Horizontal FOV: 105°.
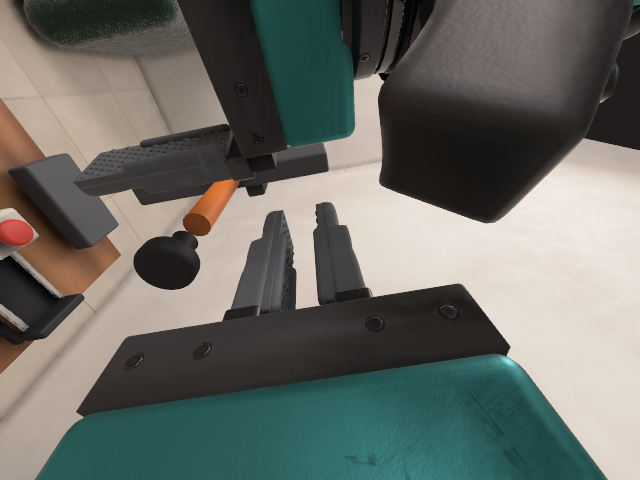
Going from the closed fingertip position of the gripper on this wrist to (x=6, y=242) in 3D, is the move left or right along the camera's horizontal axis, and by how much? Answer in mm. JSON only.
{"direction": "left", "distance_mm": 213}

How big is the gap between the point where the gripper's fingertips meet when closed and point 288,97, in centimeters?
7.7

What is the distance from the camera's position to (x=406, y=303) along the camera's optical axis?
0.064 meters

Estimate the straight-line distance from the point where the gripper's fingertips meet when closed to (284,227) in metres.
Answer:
0.017

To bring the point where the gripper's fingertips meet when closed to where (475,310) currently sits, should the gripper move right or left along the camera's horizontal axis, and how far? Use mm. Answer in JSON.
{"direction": "right", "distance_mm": 47}

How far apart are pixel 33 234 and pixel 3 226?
18mm

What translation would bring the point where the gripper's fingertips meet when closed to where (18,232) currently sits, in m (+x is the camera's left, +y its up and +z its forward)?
(0.211, -0.003, 0.029)

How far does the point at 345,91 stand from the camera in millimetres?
90

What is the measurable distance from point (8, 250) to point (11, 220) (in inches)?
0.93

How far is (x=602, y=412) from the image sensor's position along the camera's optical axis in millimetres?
536

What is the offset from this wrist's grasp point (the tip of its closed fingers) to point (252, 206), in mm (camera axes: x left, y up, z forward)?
(472, 231, 1618)

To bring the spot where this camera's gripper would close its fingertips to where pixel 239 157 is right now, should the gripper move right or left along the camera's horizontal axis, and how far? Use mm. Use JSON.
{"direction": "left", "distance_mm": 28}

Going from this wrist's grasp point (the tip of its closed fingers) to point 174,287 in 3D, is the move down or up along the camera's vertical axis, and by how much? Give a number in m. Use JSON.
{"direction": "down", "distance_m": 0.034}

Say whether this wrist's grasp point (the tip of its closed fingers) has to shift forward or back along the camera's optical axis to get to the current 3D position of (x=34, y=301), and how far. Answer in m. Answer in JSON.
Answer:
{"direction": "forward", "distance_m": 0.074}

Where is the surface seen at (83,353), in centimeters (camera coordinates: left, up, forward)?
(86.8, -41.6, 91.1)

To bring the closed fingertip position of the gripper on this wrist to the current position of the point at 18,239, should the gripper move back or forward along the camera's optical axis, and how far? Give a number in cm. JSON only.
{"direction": "forward", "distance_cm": 2.9}

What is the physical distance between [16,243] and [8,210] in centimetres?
3.1

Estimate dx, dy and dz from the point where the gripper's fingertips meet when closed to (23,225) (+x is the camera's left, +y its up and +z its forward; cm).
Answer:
(21.2, 0.3, 3.3)

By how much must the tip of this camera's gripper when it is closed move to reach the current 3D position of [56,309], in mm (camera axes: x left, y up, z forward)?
(237, -73, 79)

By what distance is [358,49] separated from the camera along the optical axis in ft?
0.262
